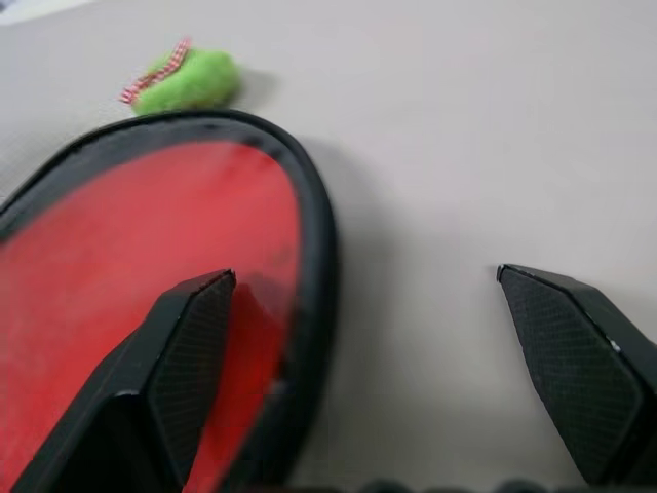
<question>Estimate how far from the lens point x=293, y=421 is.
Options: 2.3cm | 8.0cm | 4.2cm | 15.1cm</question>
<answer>8.0cm</answer>
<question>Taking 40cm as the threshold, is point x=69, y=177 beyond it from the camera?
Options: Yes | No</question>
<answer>No</answer>
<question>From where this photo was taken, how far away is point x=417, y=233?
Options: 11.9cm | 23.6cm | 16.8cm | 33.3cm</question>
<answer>11.9cm</answer>
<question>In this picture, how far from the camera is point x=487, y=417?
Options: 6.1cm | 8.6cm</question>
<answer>8.6cm</answer>
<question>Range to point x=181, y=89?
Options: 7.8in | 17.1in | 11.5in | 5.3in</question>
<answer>7.8in</answer>
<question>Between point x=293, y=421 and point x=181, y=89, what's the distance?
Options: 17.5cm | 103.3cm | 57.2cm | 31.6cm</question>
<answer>17.5cm</answer>
